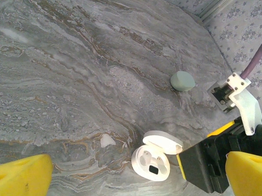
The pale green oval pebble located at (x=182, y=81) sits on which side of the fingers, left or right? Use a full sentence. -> With the gripper as reference, the pale green oval pebble located at (x=182, y=81) sits to the right.
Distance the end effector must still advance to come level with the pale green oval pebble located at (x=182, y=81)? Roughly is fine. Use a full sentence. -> Only counting the approach direction, the pale green oval pebble located at (x=182, y=81) is forward of the fingertip plane by 11 in.
